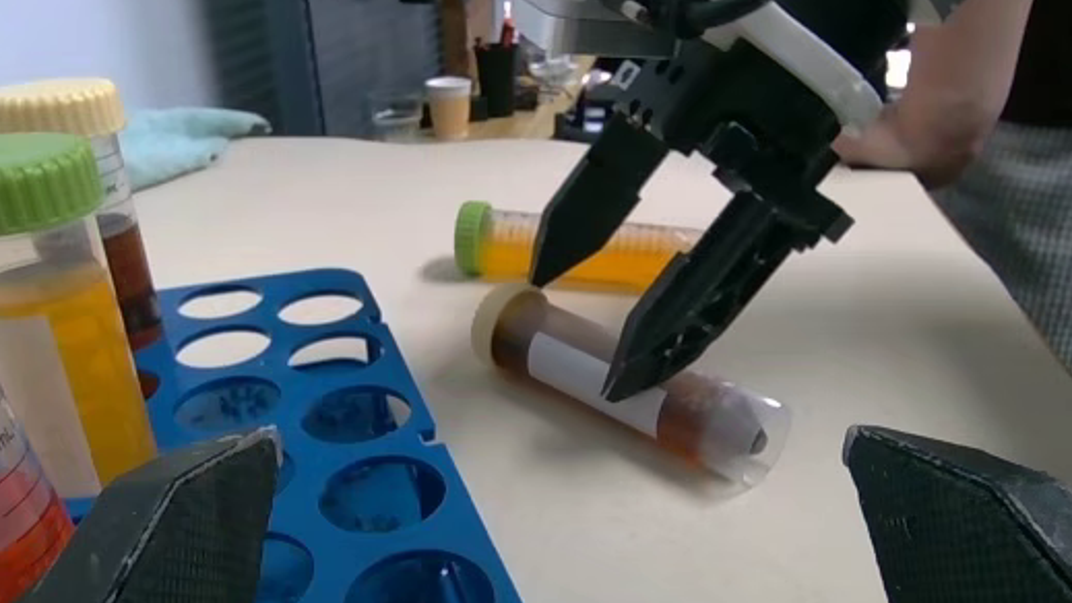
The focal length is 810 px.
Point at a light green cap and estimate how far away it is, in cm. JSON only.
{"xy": [476, 215], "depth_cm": 39.5}
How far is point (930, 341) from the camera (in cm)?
32.6
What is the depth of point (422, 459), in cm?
19.7
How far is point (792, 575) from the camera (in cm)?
21.3
